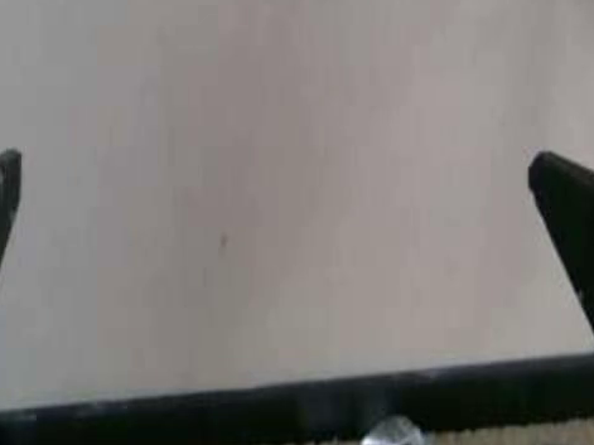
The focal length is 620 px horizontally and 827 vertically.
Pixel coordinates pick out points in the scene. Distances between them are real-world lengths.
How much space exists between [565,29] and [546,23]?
0.014 m

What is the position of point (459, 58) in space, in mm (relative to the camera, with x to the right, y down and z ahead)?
(111, -86, 438)

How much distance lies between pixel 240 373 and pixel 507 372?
0.228 meters

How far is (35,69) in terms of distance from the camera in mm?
401

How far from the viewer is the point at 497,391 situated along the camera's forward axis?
563 mm

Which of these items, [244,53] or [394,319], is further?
[394,319]

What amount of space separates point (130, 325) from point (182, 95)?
163 millimetres

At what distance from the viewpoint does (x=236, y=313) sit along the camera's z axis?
50.7cm

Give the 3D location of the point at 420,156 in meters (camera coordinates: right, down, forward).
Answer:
(0.089, -0.037, 0.467)

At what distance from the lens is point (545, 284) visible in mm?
530

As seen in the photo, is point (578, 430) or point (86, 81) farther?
point (578, 430)

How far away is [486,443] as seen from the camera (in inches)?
22.35

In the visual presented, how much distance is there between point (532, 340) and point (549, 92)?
174 mm

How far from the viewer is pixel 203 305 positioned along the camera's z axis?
50.0 centimetres

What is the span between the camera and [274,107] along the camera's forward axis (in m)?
0.436

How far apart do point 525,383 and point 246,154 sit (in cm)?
29.3

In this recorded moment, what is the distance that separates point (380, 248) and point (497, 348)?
13.5 centimetres

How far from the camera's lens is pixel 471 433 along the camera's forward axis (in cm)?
57.2

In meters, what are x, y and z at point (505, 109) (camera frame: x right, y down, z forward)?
(0.147, -0.062, 0.459)

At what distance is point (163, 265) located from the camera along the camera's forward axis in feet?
1.576
